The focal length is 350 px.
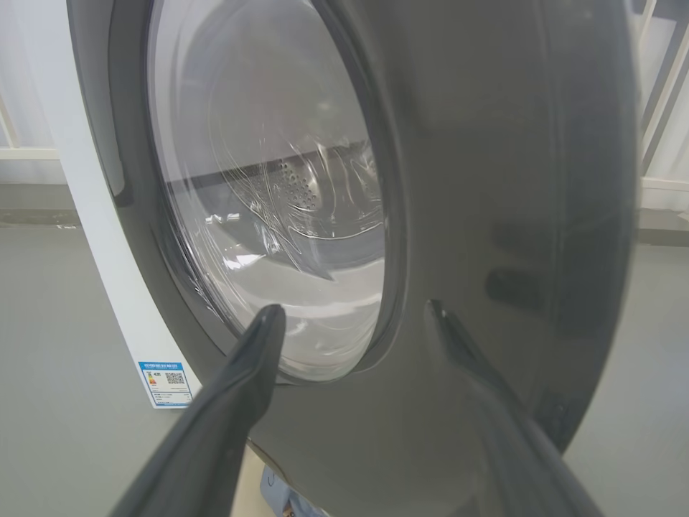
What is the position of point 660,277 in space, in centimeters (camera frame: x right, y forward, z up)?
(102.3, 106.8, -6.3)

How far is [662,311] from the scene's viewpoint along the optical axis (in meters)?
0.90

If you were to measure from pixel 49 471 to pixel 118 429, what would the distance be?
97 mm

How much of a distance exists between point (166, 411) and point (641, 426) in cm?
83.4

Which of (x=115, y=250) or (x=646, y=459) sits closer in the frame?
(x=115, y=250)

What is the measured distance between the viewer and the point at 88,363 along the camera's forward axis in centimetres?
69.9

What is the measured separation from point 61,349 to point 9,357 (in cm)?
8.8

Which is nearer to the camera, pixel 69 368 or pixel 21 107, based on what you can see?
pixel 69 368

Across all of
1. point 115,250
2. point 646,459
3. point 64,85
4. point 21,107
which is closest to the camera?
point 64,85

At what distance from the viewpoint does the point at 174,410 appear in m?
0.61

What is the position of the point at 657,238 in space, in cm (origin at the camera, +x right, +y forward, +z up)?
(119.0, 125.2, 7.7)

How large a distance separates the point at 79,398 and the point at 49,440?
0.08 metres

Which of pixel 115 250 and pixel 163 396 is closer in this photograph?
pixel 115 250

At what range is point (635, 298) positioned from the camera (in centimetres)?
95.5

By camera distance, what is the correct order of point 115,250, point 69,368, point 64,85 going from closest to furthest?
1. point 64,85
2. point 115,250
3. point 69,368

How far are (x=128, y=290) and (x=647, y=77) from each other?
152.0 cm

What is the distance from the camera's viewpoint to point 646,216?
4.260 feet

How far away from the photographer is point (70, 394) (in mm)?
635

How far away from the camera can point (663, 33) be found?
97.5 cm

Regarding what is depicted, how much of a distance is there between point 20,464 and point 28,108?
98.3 cm

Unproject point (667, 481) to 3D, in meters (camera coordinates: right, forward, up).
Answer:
(0.503, 0.506, -0.348)

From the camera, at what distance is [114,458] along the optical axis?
1.763 ft

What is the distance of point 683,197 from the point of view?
1.28 m
